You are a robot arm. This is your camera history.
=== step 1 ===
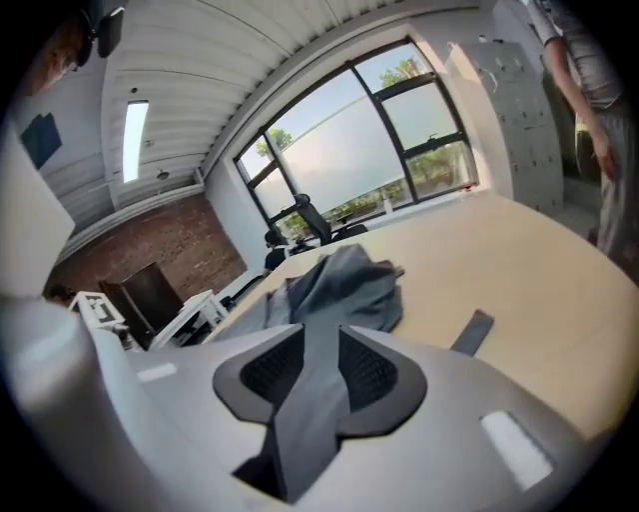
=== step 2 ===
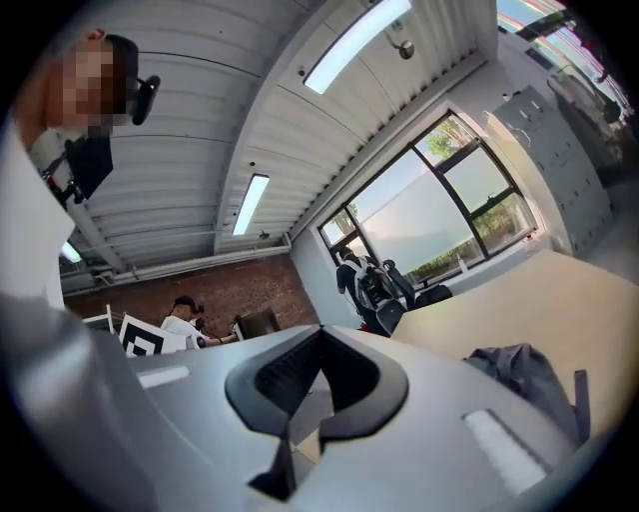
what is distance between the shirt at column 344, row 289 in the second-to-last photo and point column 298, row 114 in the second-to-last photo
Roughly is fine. The direct distance between the shirt at column 344, row 289 in the second-to-last photo and point column 298, row 114 in the second-to-last photo works out to 2.6 m.
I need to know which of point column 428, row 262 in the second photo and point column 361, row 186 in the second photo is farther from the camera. Depth comparison of point column 428, row 262 in the second photo and point column 361, row 186 in the second photo: the farther is point column 361, row 186 in the second photo.
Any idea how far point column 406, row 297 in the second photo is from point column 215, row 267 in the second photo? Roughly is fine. Point column 215, row 267 in the second photo lies at a distance from point column 406, row 297 in the second photo of about 3.4 m.
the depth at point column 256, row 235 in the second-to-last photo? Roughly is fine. In camera coordinates, point column 256, row 235 in the second-to-last photo has a depth of 2.8 m.
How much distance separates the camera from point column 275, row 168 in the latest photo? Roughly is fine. Seen from the camera, point column 275, row 168 in the latest photo lies at a depth of 1.8 m.
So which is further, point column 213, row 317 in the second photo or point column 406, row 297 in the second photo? Of point column 213, row 317 in the second photo and point column 406, row 297 in the second photo, the more remote from the camera is point column 213, row 317 in the second photo.
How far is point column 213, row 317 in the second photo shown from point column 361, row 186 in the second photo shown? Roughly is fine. The direct distance between point column 213, row 317 in the second photo shown and point column 361, row 186 in the second photo shown works out to 3.7 m.
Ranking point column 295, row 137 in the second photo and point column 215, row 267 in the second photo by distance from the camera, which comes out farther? In terms of distance to the camera, between point column 295, row 137 in the second photo and point column 215, row 267 in the second photo the larger belongs to point column 215, row 267 in the second photo.
